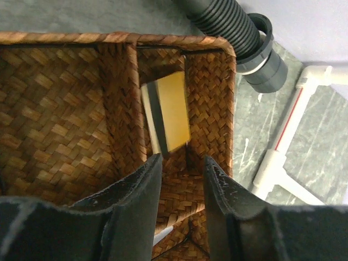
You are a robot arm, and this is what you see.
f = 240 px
**Question:** Q: distance between the orange-yellow card at (171, 111) and pixel (110, 101)?
**Answer:** approximately 7.1 centimetres

**Question:** Q: distance between pixel (340, 141) and pixel (99, 53)?
**Answer:** approximately 66.0 centimetres

**Question:** Q: distance between pixel (215, 106) and pixel (56, 202)?
**Answer:** approximately 17.5 centimetres

**Question:** Q: distance between pixel (251, 197) and pixel (204, 238)?
**Answer:** approximately 25.6 centimetres

